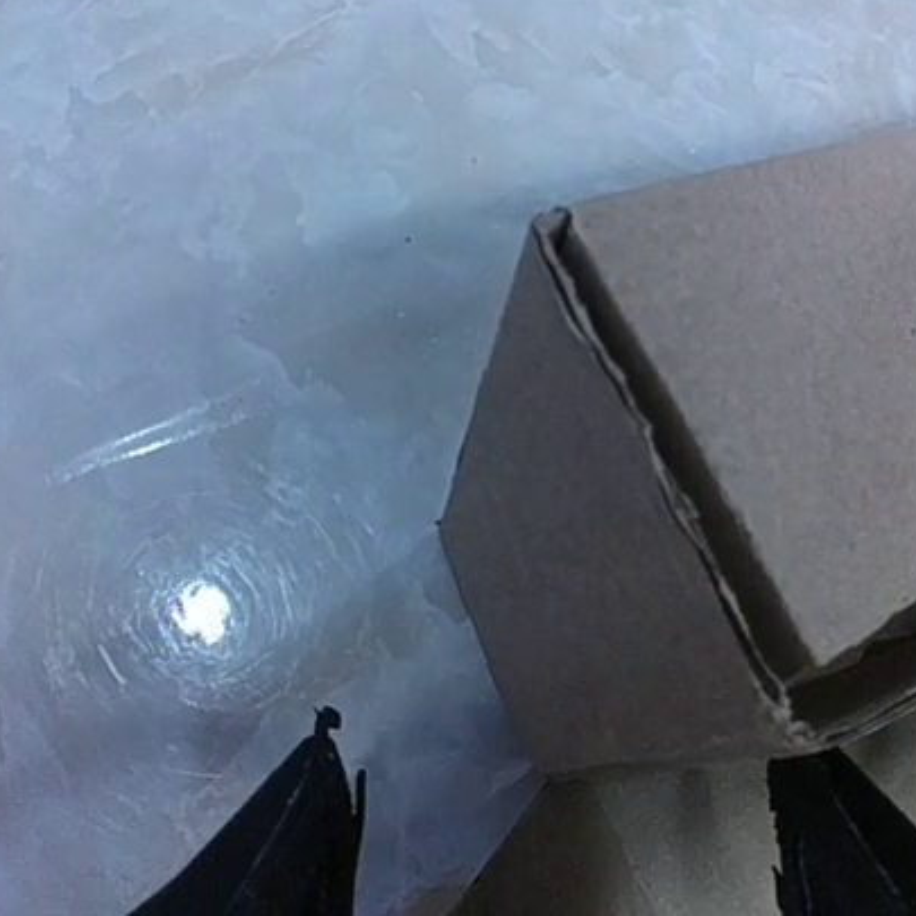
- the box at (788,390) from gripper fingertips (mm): 57
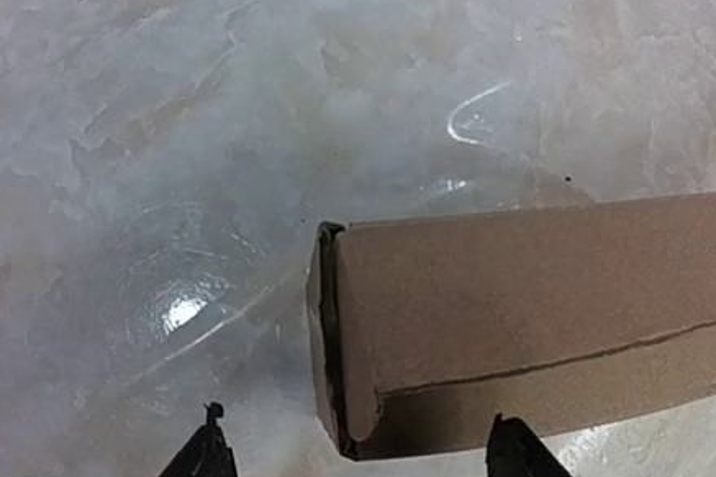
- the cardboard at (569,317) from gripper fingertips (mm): 44
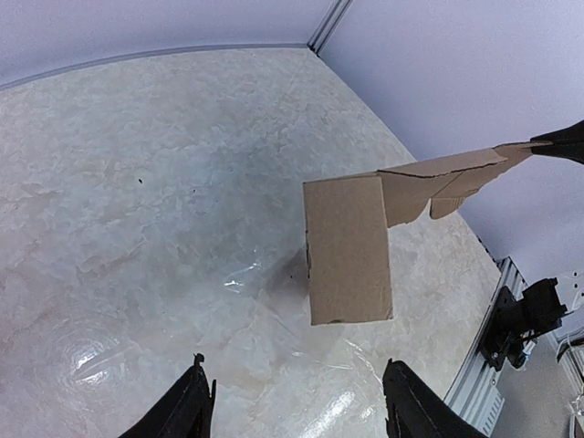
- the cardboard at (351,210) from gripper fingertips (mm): 123
